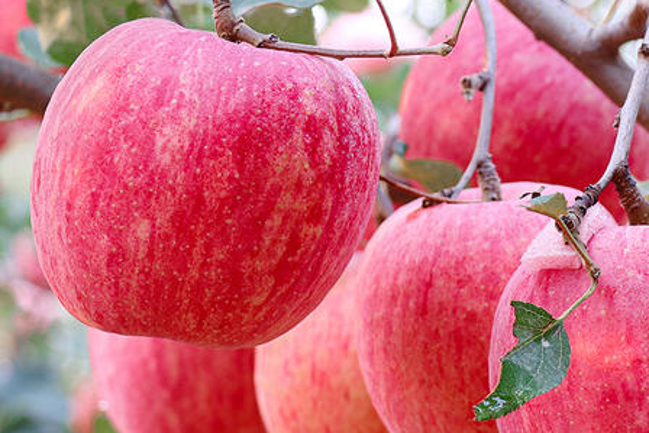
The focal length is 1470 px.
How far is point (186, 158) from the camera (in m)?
0.344
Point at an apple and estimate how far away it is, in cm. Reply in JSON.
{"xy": [200, 184], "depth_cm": 34.5}
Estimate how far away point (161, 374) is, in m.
0.561
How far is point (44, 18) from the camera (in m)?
0.493
